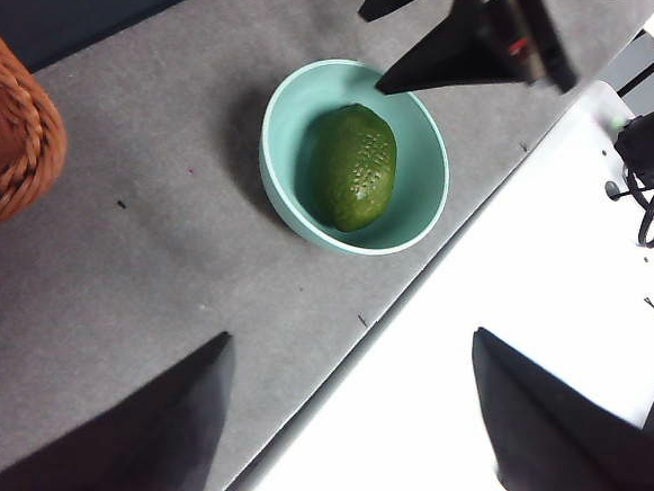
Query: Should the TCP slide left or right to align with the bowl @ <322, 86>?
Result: Left
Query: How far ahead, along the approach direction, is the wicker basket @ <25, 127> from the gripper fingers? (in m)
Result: 0.110 m
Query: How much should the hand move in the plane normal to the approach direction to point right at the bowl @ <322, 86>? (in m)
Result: Left 0.021 m, up 0.039 m
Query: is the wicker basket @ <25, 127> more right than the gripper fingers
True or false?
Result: False
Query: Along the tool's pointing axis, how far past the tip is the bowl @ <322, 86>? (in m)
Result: 0.222 m
